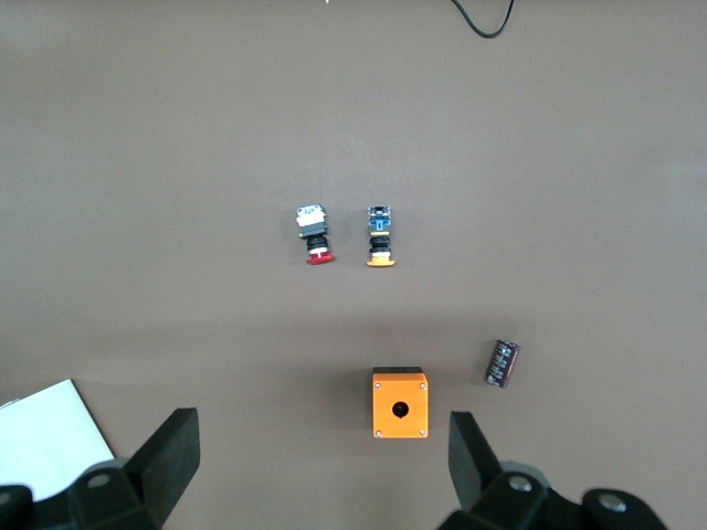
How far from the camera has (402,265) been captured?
61.1cm

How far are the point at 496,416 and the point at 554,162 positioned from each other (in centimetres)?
37.3

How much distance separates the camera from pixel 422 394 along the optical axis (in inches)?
22.04

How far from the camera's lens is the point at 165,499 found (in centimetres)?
12.4

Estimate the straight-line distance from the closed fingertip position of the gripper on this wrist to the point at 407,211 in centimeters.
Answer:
47.0

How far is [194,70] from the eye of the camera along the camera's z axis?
1.969ft

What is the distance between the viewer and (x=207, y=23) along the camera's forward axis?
1.951 feet

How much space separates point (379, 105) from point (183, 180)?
0.979 feet

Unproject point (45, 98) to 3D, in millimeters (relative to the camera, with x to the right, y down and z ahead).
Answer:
(-448, -242, 611)

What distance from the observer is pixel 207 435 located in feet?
2.100

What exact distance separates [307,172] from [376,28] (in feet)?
0.723

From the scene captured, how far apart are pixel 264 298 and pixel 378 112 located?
12.23 inches

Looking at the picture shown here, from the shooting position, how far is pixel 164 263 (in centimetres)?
62.3

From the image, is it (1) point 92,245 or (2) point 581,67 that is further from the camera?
(1) point 92,245

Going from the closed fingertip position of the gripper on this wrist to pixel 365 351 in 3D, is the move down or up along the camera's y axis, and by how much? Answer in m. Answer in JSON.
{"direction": "down", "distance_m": 0.064}

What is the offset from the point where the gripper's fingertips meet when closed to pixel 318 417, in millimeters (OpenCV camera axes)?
(-45, 164, 468)

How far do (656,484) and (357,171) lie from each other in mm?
631

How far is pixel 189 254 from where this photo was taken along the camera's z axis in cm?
62.1

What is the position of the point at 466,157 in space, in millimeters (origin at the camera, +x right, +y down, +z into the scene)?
(154, -153, 597)

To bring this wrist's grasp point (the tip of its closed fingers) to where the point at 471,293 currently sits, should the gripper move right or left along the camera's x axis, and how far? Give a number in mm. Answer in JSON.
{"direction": "right", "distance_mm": 175}

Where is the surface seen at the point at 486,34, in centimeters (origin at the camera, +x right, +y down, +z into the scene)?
(17.9, -31.9, 58.3)

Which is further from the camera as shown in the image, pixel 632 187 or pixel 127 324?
pixel 127 324

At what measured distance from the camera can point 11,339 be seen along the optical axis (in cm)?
64.0

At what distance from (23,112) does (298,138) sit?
403mm
